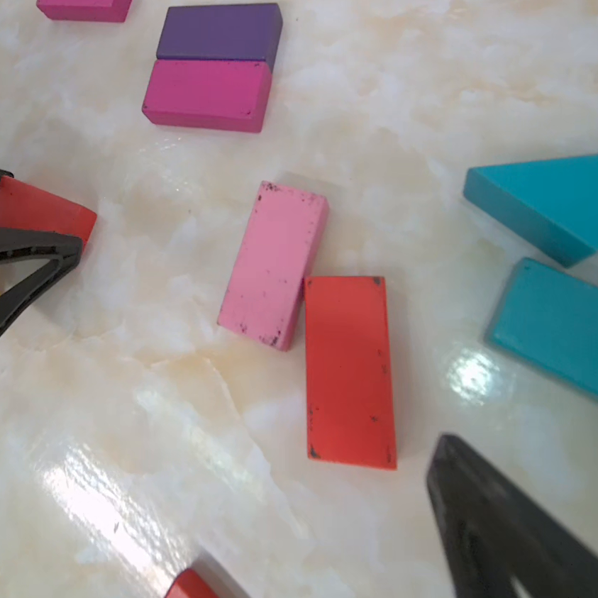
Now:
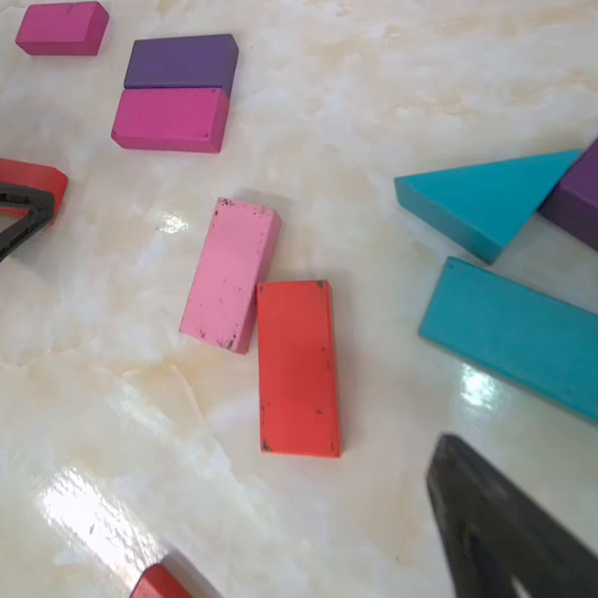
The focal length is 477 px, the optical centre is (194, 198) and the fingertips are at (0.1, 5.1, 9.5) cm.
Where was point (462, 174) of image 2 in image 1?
[544, 168]
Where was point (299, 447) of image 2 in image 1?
[350, 456]
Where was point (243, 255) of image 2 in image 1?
[290, 245]
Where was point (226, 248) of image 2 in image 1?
[270, 237]
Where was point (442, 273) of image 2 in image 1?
[512, 274]
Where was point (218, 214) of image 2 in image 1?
[261, 199]
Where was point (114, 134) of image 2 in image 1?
[145, 108]
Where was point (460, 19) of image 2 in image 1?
out of view
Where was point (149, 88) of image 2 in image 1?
[184, 59]
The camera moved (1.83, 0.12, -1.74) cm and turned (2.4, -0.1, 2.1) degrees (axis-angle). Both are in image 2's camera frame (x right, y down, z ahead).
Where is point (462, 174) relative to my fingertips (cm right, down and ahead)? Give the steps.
In image 1: (544, 168)
Lens distortion: small
With the camera's turn undone = (544, 168) rotated by (-2.4, 0.1, -2.1) degrees = (544, 175)
Shift in x = 544 - 462 = 82 px
Pixels from centre = 544 - 194 = 350 px
Depth = (focal length * move right - pixels from centre * move ahead) / shift = (477 * 1.83 - 350 * (-1.74)) / 82 = (872.91 - (-609)) / 82 = 1481.91 / 82 = 18.1 cm
Right of the camera = (x - centre x) * depth / focal length = (462 - 194) * 18.1 / 477 = 10.2 cm
Down from the camera = (y - centre y) * depth / focal length = (174 - 198) * 18.1 / 477 = -0.9 cm
Offset = (right, down, depth) - fingertips = (10.2, -0.9, 18.1) - (0.1, 5.1, 9.5) = (10.1, -6.0, 8.6) cm
If I closed now, would that point be between the fingertips? no
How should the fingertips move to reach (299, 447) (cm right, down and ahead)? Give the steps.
In image 1: (350, 456)
Lens distortion: small
With the camera's turn undone = (350, 456) rotated by (-2.4, 0.1, -2.1) degrees = (365, 476)
Shift in x = 365 - 299 = 66 px
Pixels from centre = 365 - 194 = 171 px
Depth = (focal length * move right - pixels from centre * move ahead) / shift = (477 * 1.83 - 171 * (-1.74)) / 66 = (872.91 - (-297.54)) / 66 = 1170.45 / 66 = 17.7 cm
Right of the camera: about 3.9 cm
Down from the camera: about 8.6 cm
Offset = (right, down, depth) - fingertips = (3.9, 8.6, 17.7) - (0.1, 5.1, 9.5) = (3.8, 3.5, 8.2) cm
If I closed now, would that point be between the fingertips? no
